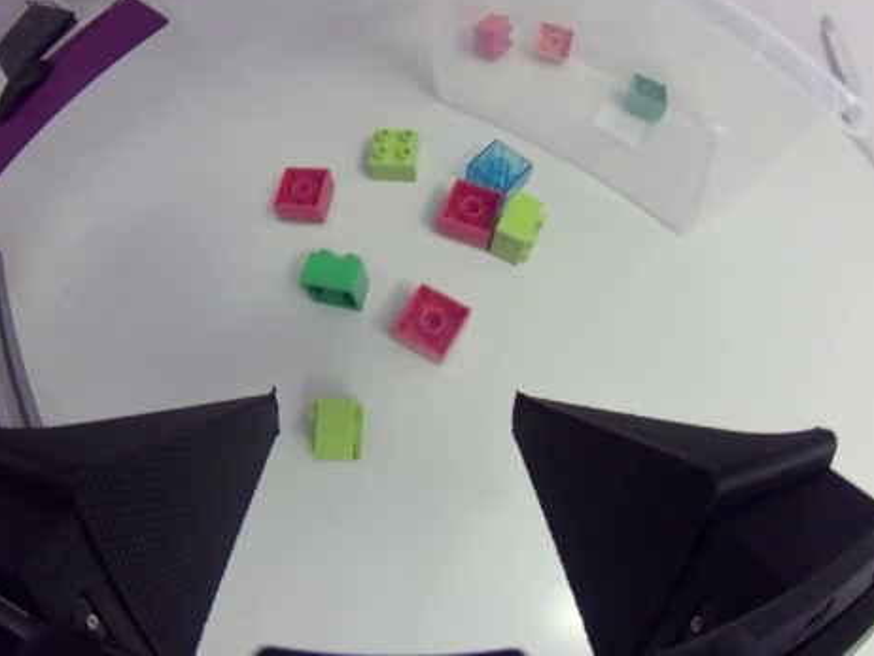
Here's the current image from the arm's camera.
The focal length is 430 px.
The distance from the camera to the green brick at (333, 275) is 9 in.
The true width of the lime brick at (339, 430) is 1 in.
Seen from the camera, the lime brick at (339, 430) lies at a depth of 8 in.
